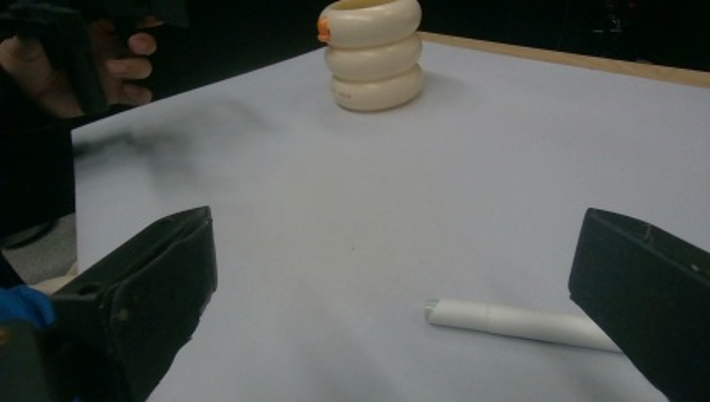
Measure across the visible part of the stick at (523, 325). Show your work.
Actual size ≈ 1.2 cm
Opposite edges: (522, 337), (525, 310)
Size in pixels = √((525 − 522)² + (337 − 310)²) = 27 px
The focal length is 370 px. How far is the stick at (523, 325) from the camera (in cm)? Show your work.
Distance = focal length × actual size ÷ size in pixels = 370 × 1.2 ÷ 27 = 16.4 cm
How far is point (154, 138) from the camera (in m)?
0.420
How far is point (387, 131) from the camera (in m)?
0.344
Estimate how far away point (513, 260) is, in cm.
20.1
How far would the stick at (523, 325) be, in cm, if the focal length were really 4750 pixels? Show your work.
Distance = focal length × actual size ÷ size in pixels = 4750 × 1.2 ÷ 27 = 211.1 cm
